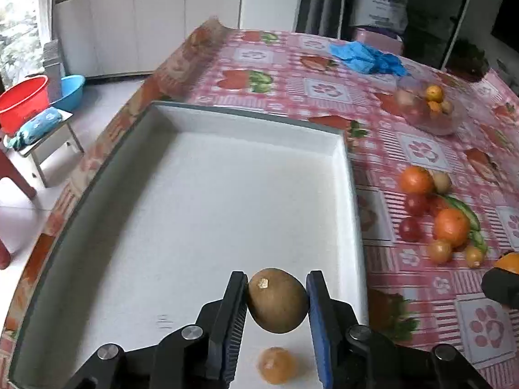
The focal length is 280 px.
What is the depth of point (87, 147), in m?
1.06
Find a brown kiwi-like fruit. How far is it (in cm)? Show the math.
Position in the image: (278, 297)
Opposite edges: (277, 268), (277, 333)
Apparent size = 333 - 268 = 65 px
Physical size ≈ 2.6 cm
Distance from the camera = focal length × physical size / apparent size = 280 × 2.6 / 65 = 11.2 cm
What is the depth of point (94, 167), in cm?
20.2
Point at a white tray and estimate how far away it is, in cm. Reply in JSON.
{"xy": [202, 194], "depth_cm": 24.2}
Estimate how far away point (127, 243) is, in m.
0.20
